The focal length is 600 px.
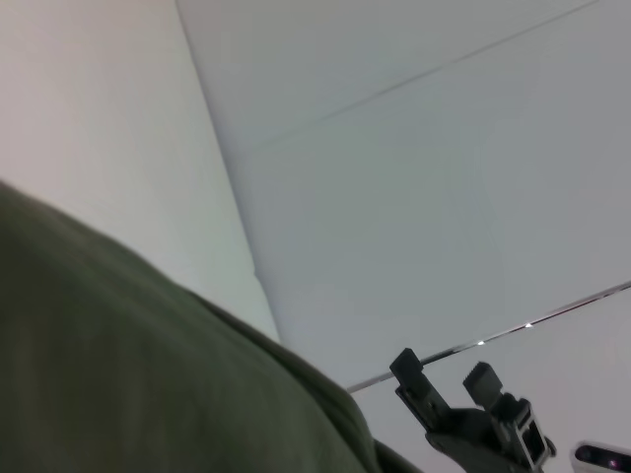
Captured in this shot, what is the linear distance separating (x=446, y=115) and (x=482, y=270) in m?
0.232

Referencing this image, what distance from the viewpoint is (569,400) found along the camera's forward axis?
0.697 meters

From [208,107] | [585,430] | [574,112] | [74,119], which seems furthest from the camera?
[208,107]

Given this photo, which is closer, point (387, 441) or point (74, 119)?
point (74, 119)

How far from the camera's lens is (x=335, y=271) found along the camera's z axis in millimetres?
810

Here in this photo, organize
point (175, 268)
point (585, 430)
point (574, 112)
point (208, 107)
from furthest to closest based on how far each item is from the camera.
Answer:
point (208, 107) → point (574, 112) → point (585, 430) → point (175, 268)

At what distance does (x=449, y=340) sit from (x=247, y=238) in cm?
30.9

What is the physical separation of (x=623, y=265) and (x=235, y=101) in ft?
1.934

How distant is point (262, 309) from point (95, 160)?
39.4 cm

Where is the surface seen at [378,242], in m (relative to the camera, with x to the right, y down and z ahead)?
(0.093, 0.003, 0.809)

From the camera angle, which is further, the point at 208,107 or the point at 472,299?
the point at 208,107

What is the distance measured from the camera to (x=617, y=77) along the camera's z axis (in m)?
0.814

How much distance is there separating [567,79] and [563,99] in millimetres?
32

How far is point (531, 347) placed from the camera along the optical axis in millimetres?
723

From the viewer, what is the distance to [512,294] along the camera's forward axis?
74.7cm

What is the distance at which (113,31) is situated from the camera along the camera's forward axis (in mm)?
592

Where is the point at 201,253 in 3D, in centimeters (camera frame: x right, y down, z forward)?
(-10.5, 1.3, 58.8)

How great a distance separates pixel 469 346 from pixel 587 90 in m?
0.385

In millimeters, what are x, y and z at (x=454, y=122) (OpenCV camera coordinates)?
(203, -165, 843)

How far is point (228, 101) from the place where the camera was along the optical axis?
94.0 centimetres

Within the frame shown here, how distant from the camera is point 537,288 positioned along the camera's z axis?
29.24 inches

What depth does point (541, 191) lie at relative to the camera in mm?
780
